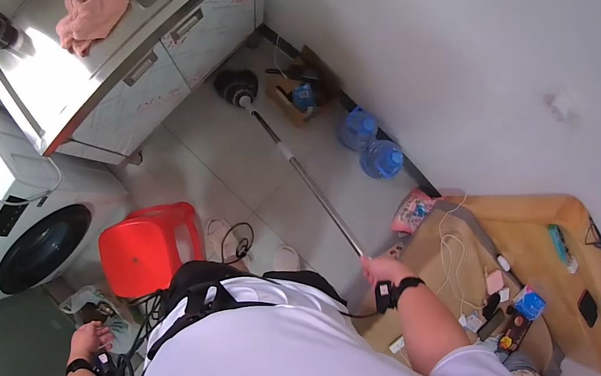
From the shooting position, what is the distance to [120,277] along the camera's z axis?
0.952 metres

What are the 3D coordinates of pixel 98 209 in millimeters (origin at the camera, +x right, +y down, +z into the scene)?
(-758, 87, 1127)

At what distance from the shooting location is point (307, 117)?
1316 mm

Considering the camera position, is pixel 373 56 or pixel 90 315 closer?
pixel 373 56

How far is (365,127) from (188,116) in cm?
72.0

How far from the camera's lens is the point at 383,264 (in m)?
0.692

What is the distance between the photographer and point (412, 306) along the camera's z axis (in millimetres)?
540

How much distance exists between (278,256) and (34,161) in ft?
3.212

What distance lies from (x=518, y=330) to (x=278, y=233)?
3.660ft

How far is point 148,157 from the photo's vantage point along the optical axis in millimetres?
1364

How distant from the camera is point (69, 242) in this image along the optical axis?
1.076 metres

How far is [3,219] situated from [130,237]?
1.336ft

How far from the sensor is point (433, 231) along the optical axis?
1174 mm

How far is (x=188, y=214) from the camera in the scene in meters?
1.305

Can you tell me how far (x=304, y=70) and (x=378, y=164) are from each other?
1.564 ft

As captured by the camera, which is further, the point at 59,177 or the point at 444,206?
the point at 444,206

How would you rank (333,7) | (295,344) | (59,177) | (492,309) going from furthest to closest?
(492,309) > (333,7) > (59,177) > (295,344)

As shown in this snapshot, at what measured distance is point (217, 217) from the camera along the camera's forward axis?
1.392 metres

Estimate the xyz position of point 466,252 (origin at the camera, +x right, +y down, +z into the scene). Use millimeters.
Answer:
(590, 224, 1087)

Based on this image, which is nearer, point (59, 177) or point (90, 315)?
point (59, 177)

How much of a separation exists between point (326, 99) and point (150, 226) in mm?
841

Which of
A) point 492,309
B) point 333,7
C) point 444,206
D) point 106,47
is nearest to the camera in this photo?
point 106,47

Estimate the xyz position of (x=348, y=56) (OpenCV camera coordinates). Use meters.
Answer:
(0.174, -0.440, 1.097)
